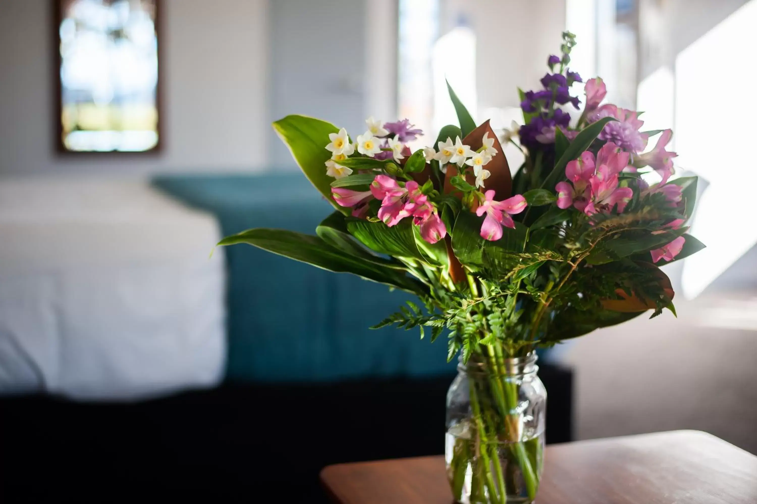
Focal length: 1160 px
1. what depth is the pink alstroemeria flower at x=595, y=182 at
Answer in feet.
roughly 3.9 feet
2. between the point at x=388, y=183 and the green foliage at x=322, y=255 which is further from camera
the green foliage at x=322, y=255
3. depth from camera for the glass mason jar at x=496, y=430
Answer in feet.
roughly 4.2 feet
4. Distance between the point at x=551, y=119 and the green foliage at x=322, y=255 please
Answer in feet.
roughly 1.0 feet
